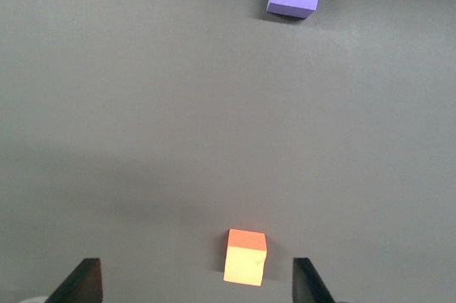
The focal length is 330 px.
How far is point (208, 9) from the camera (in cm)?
49.0
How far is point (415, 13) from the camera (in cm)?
46.9
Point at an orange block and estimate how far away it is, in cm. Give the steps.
Location: (244, 258)
Edges: (242, 284), (249, 231)
Size in the image = sqrt((249 - 242)**2 + (284 - 231)**2) = 53 px
True size ~ 8.3 cm
Distance from the camera = focal length * true size / size in the image = 330 * 8.3 / 53 = 51.7 cm
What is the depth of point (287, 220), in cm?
54.7
